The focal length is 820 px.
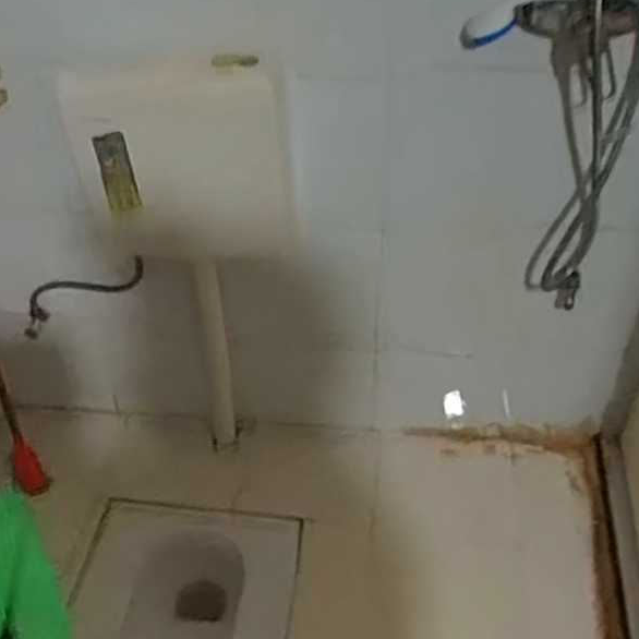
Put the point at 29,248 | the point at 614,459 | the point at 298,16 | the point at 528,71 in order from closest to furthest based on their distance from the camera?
the point at 298,16, the point at 528,71, the point at 29,248, the point at 614,459

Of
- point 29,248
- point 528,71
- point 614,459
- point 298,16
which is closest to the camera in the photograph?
point 298,16

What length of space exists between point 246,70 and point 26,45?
0.408 meters

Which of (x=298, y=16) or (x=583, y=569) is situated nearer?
(x=298, y=16)

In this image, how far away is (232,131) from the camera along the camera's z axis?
1.367m

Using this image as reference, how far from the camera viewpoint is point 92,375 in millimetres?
1834

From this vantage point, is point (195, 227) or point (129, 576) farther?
point (129, 576)

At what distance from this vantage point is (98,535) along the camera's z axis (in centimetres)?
179.3

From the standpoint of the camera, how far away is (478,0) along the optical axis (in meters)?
1.410

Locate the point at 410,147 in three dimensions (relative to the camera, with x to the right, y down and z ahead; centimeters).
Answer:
(17.2, -32.4, 154.7)

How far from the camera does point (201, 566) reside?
1.666 metres

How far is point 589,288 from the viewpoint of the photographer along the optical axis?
77.56 inches

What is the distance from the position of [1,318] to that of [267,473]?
0.729 metres

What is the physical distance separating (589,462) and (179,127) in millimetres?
1117

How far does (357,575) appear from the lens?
1893 millimetres

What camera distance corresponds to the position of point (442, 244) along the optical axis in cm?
164.2

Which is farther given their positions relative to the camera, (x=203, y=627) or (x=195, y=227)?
(x=203, y=627)

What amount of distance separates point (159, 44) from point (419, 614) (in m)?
1.266

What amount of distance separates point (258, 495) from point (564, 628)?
797mm

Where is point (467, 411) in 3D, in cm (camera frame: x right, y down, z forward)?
(35.8, 22.3, 199.2)

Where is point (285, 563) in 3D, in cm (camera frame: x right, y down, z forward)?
(-7.0, 49.7, 168.8)

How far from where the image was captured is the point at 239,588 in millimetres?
1632

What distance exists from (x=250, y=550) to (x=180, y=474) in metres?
0.331
